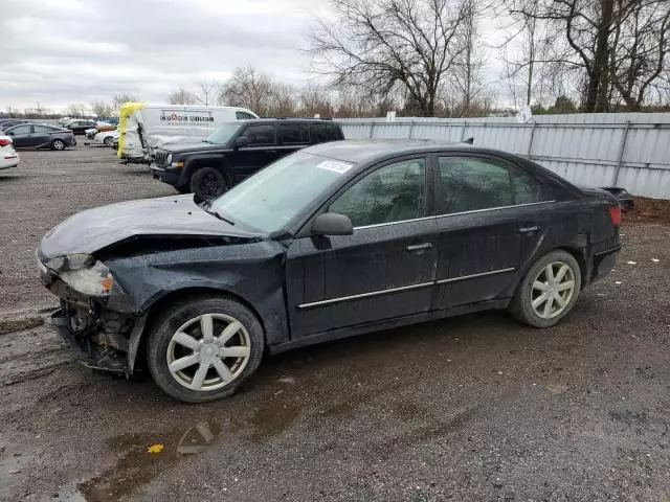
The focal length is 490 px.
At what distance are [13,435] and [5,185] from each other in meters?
13.6

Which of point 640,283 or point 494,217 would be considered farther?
point 640,283

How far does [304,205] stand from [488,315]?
7.46ft

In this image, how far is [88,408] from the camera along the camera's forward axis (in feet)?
10.1

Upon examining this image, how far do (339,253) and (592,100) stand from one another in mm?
15959

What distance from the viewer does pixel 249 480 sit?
98.4 inches

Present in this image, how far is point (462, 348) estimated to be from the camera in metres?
3.97

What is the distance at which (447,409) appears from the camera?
3135mm

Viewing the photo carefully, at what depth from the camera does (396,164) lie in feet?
12.0

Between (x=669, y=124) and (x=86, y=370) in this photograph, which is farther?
(x=669, y=124)

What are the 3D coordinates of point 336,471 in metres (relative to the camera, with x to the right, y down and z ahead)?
(0.01, 1.15, 2.57)

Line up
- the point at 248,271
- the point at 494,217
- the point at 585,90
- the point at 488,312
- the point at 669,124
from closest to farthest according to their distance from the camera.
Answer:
the point at 248,271
the point at 494,217
the point at 488,312
the point at 669,124
the point at 585,90

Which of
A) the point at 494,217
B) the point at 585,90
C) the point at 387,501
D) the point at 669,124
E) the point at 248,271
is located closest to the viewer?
the point at 387,501

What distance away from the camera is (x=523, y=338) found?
4.18m

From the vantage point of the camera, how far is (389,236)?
11.4ft

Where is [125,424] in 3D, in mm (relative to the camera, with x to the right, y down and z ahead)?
(-1248, 1030, 2939)

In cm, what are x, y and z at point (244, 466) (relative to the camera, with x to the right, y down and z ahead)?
(-48, 114, 260)

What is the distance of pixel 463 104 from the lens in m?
28.7

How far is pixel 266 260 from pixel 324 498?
1418 millimetres

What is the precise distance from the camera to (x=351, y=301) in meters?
3.43

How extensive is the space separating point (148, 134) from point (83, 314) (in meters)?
15.3

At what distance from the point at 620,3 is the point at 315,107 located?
23.8m

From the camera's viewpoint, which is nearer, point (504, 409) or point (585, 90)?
point (504, 409)
